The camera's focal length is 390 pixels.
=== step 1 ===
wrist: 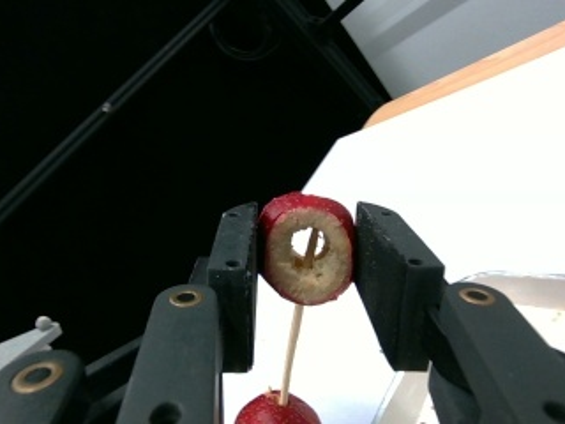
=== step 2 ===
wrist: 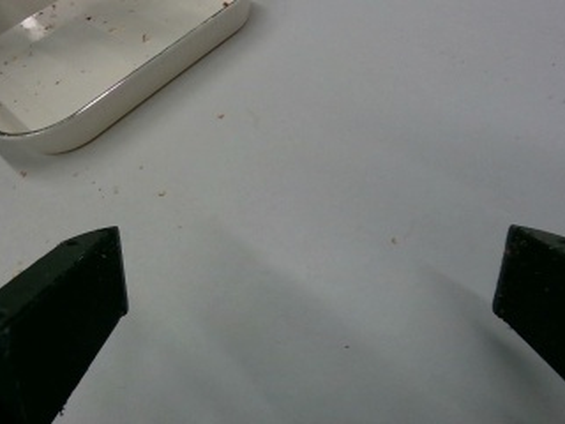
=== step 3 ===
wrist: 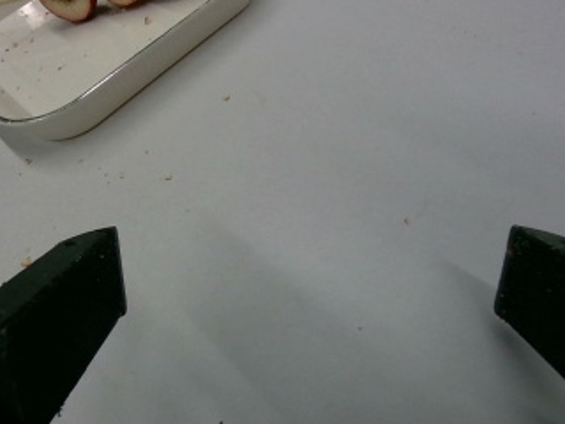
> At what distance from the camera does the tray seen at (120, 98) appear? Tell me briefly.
The camera is 0.5 ft from the tray seen at (120, 98).
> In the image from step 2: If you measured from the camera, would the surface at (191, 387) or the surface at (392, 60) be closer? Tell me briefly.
The surface at (191, 387), by the look of it.
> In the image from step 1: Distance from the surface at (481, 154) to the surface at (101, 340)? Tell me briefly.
Close to 4.0 ft.
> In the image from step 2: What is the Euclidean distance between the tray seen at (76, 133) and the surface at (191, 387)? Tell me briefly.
Best guess: 0.4 ft.
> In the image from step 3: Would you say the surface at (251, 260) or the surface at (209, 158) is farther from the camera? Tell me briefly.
My answer is the surface at (209, 158).
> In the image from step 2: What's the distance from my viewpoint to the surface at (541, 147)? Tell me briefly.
That's 0.4 ft.
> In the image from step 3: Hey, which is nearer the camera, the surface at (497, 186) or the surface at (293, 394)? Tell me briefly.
Should be the surface at (293, 394).
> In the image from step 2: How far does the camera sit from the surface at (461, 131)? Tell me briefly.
It's 0.5 ft away.
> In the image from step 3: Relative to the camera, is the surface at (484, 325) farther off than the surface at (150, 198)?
nope
